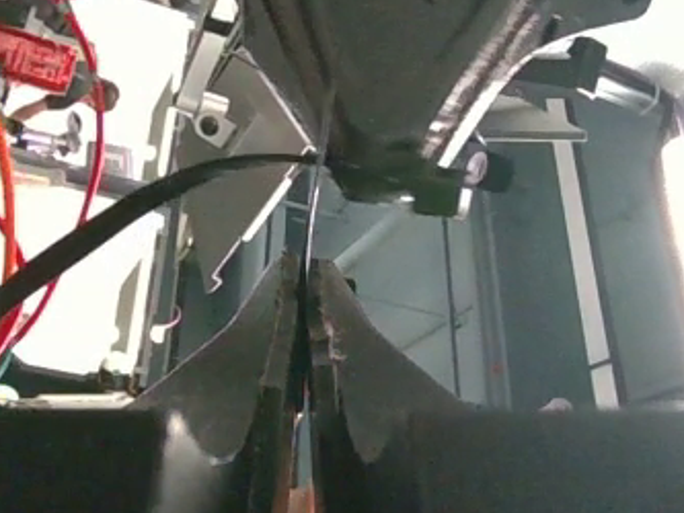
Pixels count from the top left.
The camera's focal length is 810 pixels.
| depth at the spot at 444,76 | 11.7 centimeters. |
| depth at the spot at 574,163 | 297.4 centimeters. |
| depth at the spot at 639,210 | 275.7 centimeters. |
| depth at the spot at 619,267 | 274.9 centimeters. |
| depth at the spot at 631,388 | 255.8 centimeters. |
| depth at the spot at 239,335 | 10.4 centimeters. |
